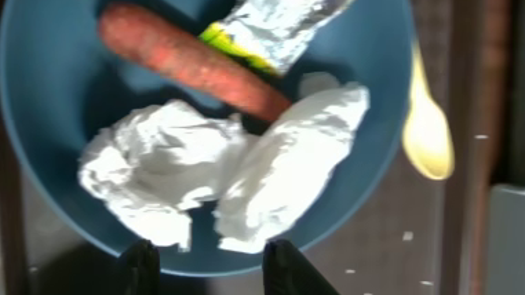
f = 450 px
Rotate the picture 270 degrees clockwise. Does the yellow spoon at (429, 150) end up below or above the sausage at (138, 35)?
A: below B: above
B: above
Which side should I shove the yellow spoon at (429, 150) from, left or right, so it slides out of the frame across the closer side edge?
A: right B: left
B: left
